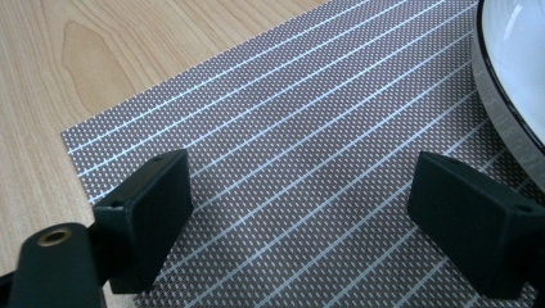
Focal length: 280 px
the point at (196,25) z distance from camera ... 14.9 centimeters
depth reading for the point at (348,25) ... 14.8 centimeters
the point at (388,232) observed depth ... 9.7 centimeters
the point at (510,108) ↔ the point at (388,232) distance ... 5.3 centimeters
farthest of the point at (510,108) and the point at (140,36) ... the point at (140,36)
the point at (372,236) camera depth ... 9.6 centimeters
